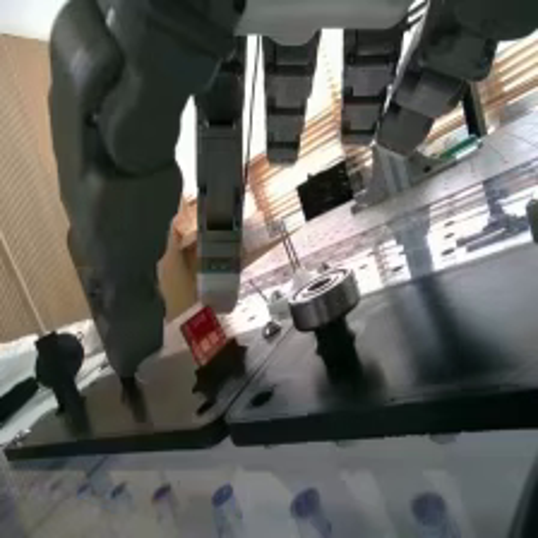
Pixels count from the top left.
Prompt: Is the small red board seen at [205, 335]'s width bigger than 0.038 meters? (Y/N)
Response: N

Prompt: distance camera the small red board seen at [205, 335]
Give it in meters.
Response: 0.15 meters

